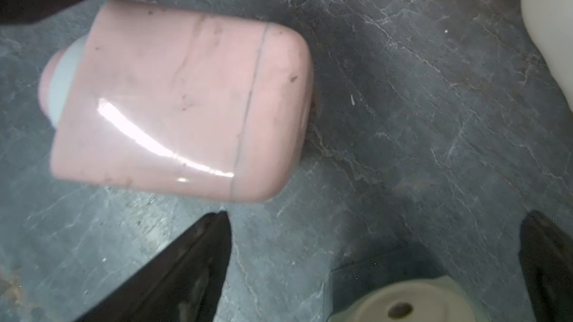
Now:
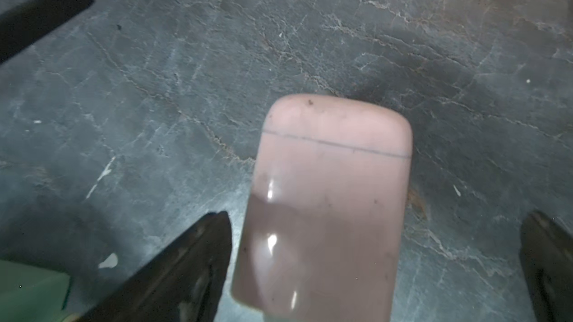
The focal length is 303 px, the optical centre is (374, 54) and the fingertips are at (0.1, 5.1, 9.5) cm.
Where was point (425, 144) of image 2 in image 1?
[337, 51]
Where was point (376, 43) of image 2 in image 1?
out of view
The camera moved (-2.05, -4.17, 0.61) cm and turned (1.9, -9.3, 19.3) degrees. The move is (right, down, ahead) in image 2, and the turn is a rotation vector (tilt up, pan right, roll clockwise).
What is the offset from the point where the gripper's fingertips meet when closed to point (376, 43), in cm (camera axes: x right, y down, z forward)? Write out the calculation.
Same point in image 1: out of view, so can't triangulate
Depth ≈ 18.9 cm
Right of the camera = (x - centre x) * depth / focal length = (376 - 374) * 18.9 / 303 = 0.1 cm
Down from the camera = (y - centre y) * depth / focal length = (43 - 54) * 18.9 / 303 = -0.7 cm
From the fingertips = (right, down, depth) - fingertips = (0.1, -0.7, 18.9) - (0.1, 5.1, 9.5) = (0.0, -5.8, 9.4) cm
If I closed now, would that point be between the fingertips? no
